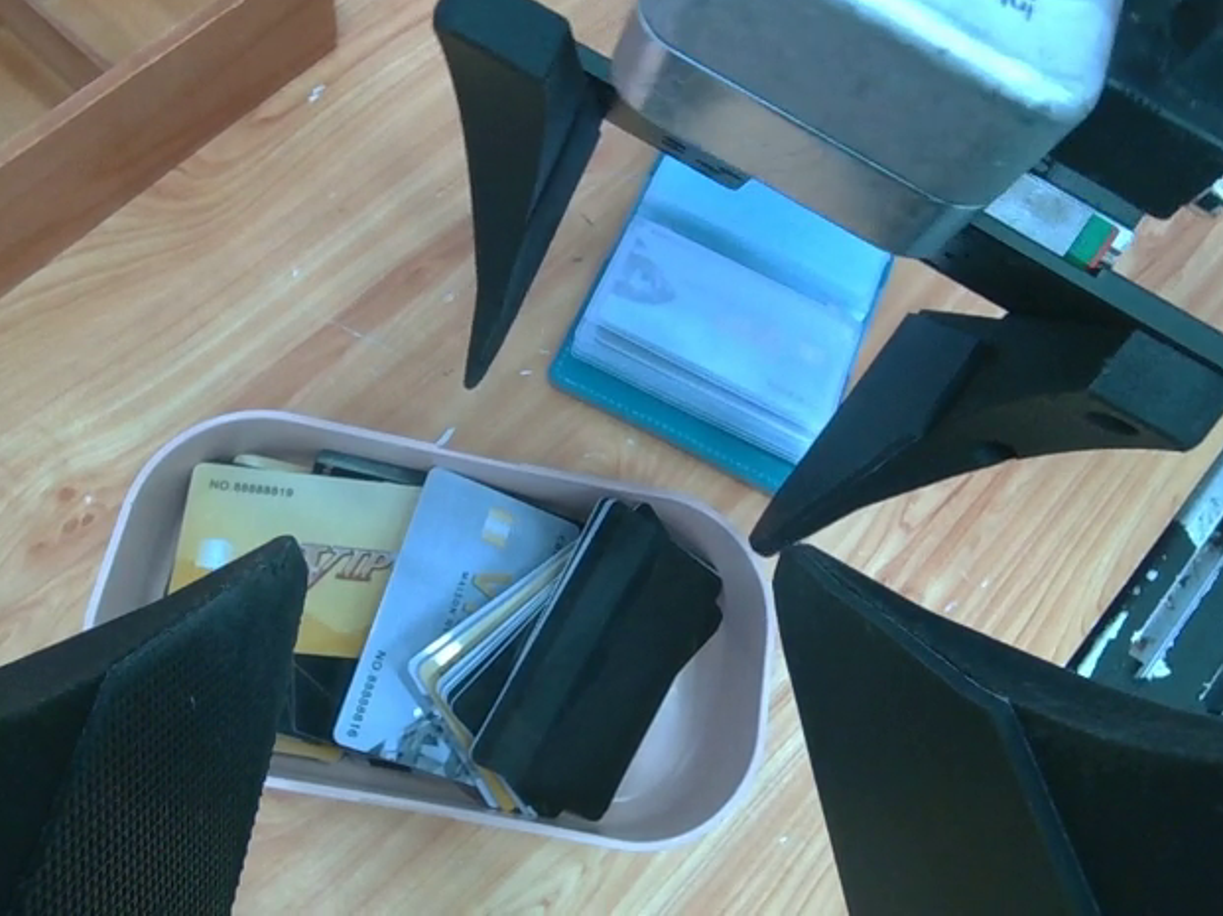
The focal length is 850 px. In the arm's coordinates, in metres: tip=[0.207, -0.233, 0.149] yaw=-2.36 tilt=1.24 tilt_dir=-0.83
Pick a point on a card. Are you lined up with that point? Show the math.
Card: pixel (477, 536)
Spot straight below the gripper: (502, 642)
Offset right in the picture ≈ -0.008 m
Offset up in the picture ≈ 0.033 m
Picture right, in the arm's axes = (cos(yaw), sin(yaw)) = (cos(-2.36), sin(-2.36)) = (-0.710, -0.704)
Picture up, in the arm's axes = (-sin(yaw), cos(yaw)) = (0.704, -0.710)
Move = offset right · picture right + offset up · picture up = -0.008 · (-0.710, -0.704) + 0.033 · (0.704, -0.710) = (0.029, -0.018) m
Goal = tip + move = (0.207, -0.233) + (0.029, -0.018) = (0.236, -0.251) m
Distance to move = √(0.029² + (-0.018)²) = 0.034 m
Lined up (within 0.02 m)? 0.034 ≥ 0.02, so no
